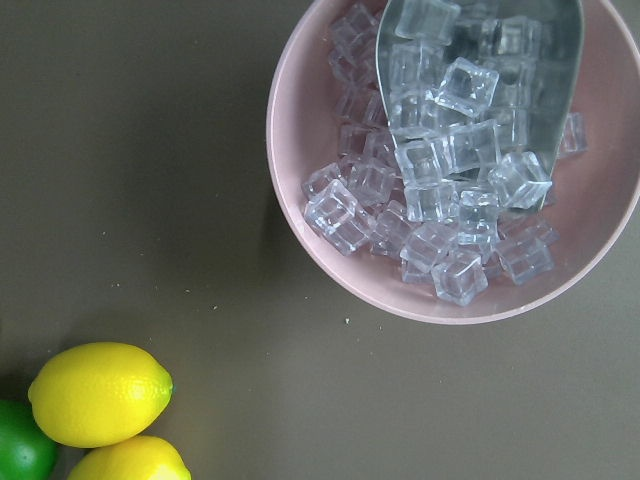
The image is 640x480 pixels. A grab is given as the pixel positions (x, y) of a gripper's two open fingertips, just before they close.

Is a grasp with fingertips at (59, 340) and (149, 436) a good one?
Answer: Yes

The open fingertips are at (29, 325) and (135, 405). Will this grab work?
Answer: No

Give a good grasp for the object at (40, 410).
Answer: [[60, 340], [151, 435]]

